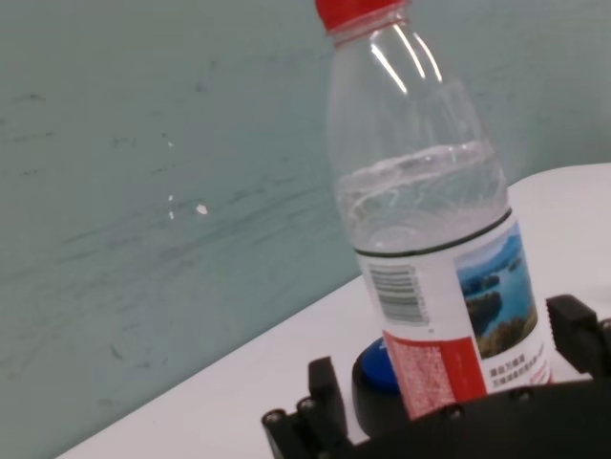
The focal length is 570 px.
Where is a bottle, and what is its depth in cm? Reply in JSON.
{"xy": [430, 219], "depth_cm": 20.3}
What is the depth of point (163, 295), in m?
0.461
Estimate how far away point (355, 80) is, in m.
0.209
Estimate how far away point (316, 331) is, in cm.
48.7
